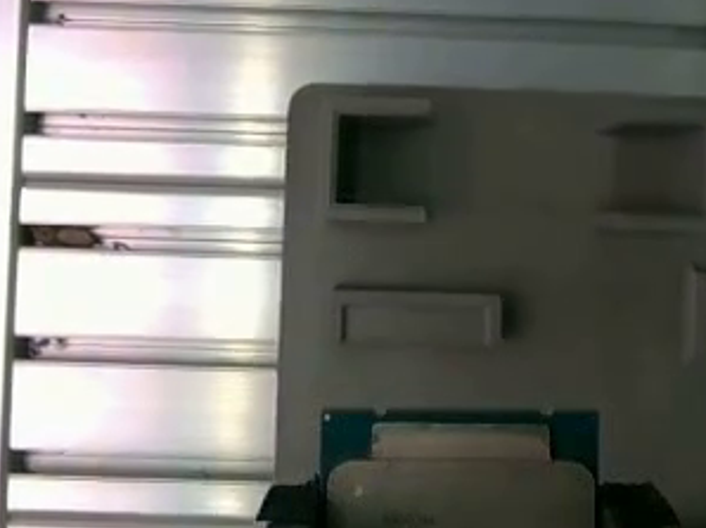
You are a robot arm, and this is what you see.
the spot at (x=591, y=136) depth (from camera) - 32.2 centimeters
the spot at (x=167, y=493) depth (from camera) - 34.4 centimeters
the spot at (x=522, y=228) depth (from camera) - 32.6 centimeters
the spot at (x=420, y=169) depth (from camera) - 32.6 centimeters
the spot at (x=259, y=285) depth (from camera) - 33.6 centimeters
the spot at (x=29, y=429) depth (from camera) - 34.3 centimeters
